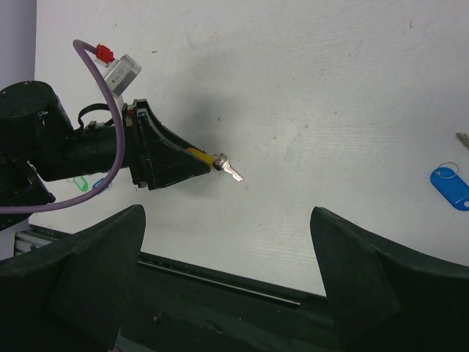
1. Say the blue tag near (450, 185) is blown rightward. Does it drift toward the edge or the middle of the image?
the edge
2. If the silver key near (222, 160) is towed to the left on screen, is it being pulled toward the blue tag near (450, 185)?
no
3. If you set aside whichever of the blue tag near (450, 185) and the silver key near (222, 160) is farther from the camera, is the blue tag near (450, 185) what remains?
yes
